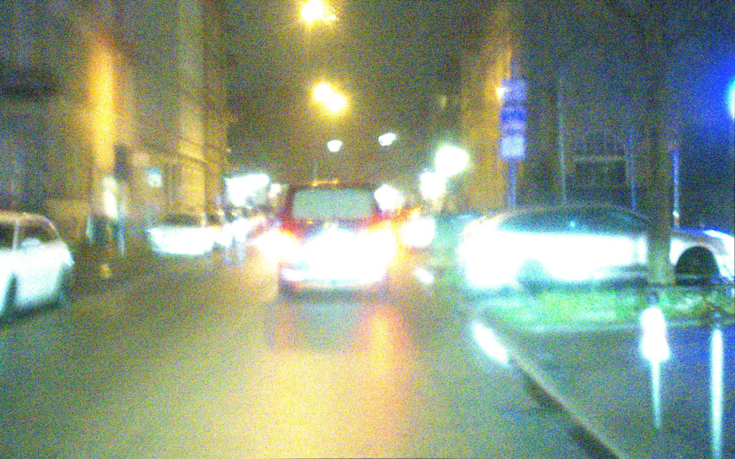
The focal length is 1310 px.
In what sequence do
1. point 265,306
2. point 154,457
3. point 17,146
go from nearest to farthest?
point 154,457 < point 265,306 < point 17,146

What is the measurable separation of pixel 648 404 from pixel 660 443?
0.38 meters

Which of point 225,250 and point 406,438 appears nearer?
point 406,438

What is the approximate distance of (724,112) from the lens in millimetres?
42205

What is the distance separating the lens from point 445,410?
1012cm

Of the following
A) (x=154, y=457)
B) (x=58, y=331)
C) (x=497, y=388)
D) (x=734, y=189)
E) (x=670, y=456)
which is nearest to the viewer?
(x=154, y=457)

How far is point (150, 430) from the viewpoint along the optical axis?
29.7 feet

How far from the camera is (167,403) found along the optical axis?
404 inches

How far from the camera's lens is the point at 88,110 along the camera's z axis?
1771 inches

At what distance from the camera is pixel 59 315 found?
19623 mm

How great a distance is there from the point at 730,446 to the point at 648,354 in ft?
4.95

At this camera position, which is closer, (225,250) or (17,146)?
(17,146)

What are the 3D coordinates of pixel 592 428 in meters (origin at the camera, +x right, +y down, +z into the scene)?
(1.67, 1.49, 9.66)

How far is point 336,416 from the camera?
9918mm

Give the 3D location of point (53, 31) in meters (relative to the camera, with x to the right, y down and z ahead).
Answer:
(-9.42, -5.79, 39.60)

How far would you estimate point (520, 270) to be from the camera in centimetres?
2161

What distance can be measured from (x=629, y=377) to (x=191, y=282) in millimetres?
32508

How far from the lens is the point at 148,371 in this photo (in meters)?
12.6

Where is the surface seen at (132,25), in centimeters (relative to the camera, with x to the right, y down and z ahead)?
(-944, -807, 5323)

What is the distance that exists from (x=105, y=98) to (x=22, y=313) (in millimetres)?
31372

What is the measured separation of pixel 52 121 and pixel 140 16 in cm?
1697

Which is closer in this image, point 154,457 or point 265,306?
point 154,457

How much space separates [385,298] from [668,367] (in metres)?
11.9
